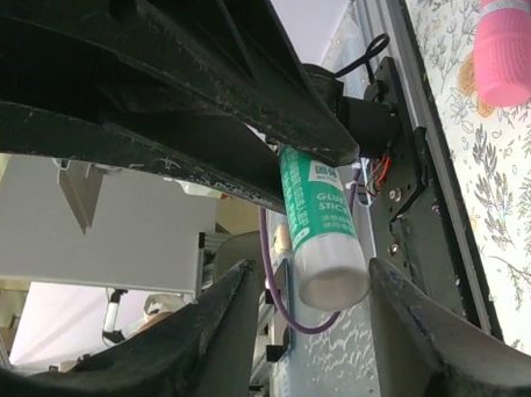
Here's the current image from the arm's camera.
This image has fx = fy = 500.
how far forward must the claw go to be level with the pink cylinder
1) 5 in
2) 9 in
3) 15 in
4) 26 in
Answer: 2
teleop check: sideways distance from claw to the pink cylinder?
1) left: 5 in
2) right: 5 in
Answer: 2
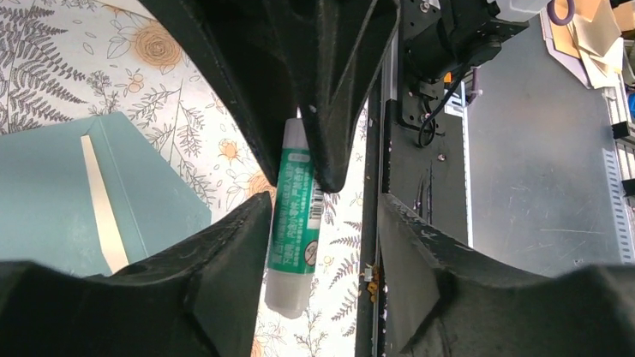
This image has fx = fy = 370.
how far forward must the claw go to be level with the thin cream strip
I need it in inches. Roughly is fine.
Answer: 2 in
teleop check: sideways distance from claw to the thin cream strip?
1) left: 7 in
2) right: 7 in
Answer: 1
